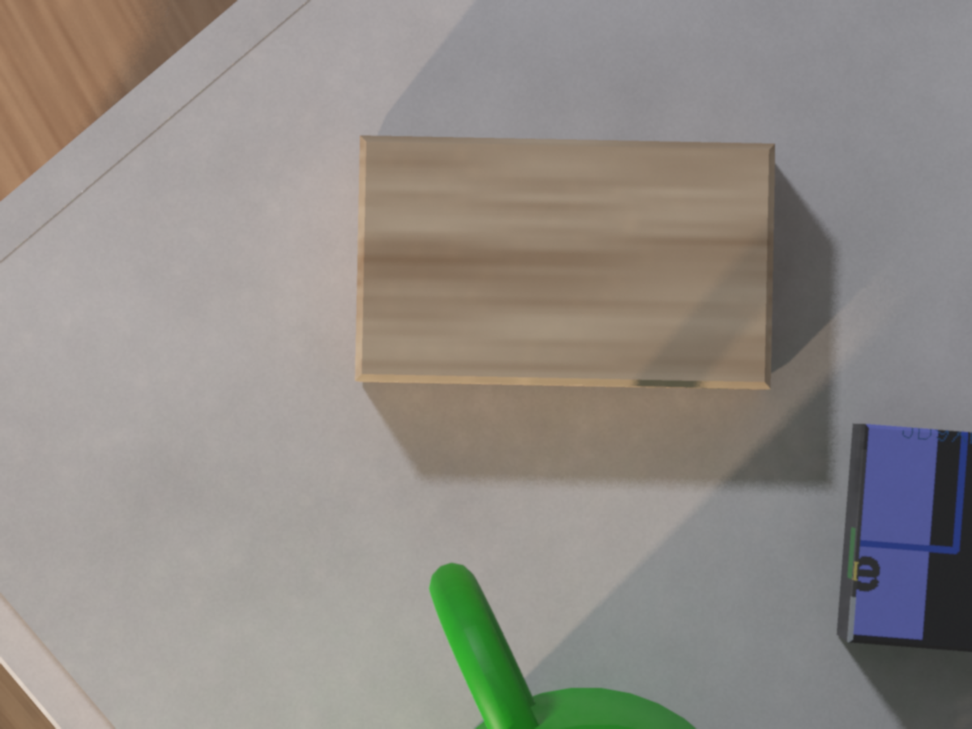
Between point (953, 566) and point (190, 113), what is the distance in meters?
0.199

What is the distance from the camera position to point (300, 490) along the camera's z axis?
0.910 meters

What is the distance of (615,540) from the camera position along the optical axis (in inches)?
35.84

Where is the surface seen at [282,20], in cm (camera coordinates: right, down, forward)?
(-4.6, -7.8, 91.1)

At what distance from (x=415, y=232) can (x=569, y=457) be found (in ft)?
0.219

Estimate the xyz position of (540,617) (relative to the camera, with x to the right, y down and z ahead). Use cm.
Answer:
(1.2, 5.7, 91.0)

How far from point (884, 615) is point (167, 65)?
0.666ft

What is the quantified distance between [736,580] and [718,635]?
0.043ft

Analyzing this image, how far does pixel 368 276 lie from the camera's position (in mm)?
882

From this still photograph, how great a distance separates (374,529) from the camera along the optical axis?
910 millimetres

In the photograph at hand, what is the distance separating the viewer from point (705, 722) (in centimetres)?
91.0

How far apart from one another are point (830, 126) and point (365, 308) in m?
0.116

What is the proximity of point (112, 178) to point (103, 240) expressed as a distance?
0.014 metres

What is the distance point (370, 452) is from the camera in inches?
35.85

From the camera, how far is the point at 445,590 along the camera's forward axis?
2.728 ft

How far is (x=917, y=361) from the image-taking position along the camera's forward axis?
91.1 cm

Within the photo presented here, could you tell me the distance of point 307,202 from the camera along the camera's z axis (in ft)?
2.989

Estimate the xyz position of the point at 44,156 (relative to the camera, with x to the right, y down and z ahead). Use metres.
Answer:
(-0.150, -0.070, 1.365)
